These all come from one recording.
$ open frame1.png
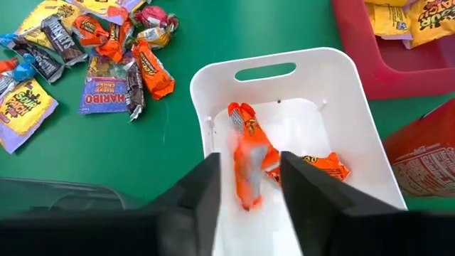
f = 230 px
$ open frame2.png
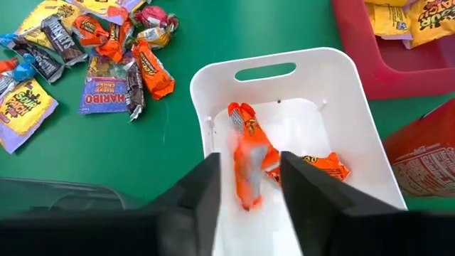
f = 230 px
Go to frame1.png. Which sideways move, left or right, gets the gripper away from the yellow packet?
Right.
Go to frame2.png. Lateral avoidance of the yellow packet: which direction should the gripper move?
Right.
